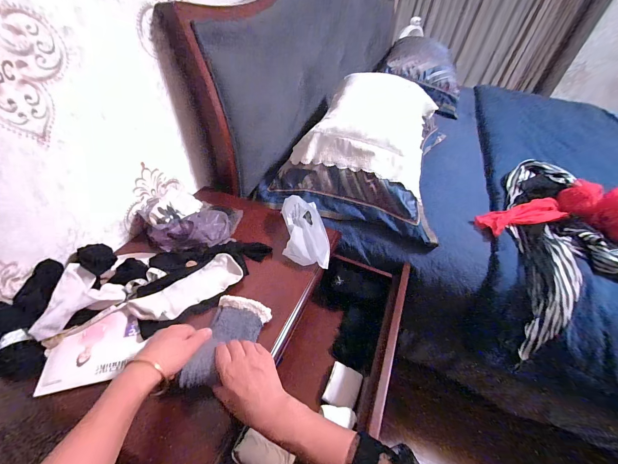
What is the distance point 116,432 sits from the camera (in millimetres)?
285

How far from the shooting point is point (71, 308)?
43.0 cm

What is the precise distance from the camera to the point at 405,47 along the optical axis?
1380mm

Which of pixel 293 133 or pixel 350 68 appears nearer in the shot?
pixel 293 133

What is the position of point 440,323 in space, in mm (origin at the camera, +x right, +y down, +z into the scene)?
(381, 266, 791)

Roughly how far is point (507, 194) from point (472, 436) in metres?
0.714

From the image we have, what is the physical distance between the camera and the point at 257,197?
0.854 m

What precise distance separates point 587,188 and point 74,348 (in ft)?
4.019

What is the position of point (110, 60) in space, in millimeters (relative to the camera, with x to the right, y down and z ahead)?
(-355, -306, 485)

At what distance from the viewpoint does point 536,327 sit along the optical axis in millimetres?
618

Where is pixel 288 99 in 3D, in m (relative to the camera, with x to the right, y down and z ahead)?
(-0.066, -0.422, 0.865)

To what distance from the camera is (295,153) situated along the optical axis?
0.790 metres

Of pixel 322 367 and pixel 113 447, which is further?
pixel 322 367

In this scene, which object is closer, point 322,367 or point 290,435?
point 290,435

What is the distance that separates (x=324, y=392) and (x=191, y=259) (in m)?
0.402

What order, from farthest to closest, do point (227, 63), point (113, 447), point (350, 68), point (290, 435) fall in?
point (350, 68)
point (227, 63)
point (290, 435)
point (113, 447)

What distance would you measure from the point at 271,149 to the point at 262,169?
6.9 centimetres

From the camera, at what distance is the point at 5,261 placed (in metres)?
0.442

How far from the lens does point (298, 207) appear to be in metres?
0.674

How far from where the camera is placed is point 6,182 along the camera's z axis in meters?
0.412

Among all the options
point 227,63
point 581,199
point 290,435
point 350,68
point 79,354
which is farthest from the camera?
point 350,68

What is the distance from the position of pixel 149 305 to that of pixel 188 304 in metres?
0.068

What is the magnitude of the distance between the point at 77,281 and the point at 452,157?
123.0 centimetres
